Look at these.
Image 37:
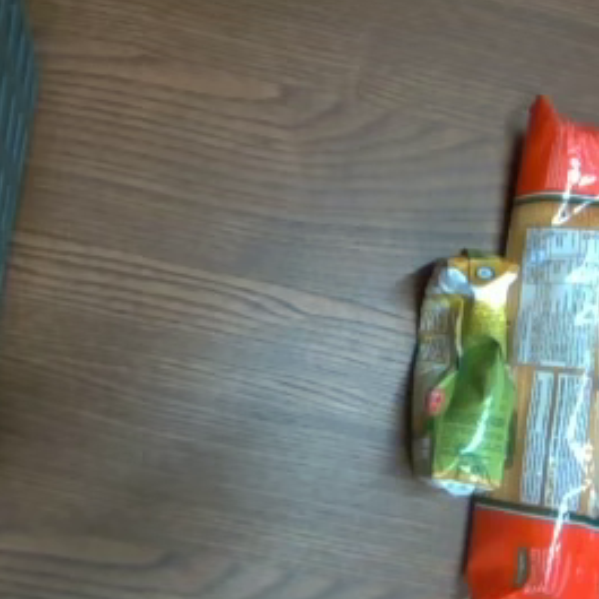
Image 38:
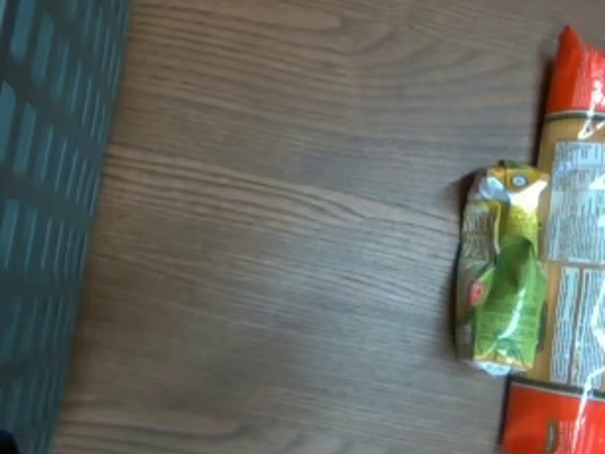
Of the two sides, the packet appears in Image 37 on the right.
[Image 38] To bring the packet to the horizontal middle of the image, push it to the left.
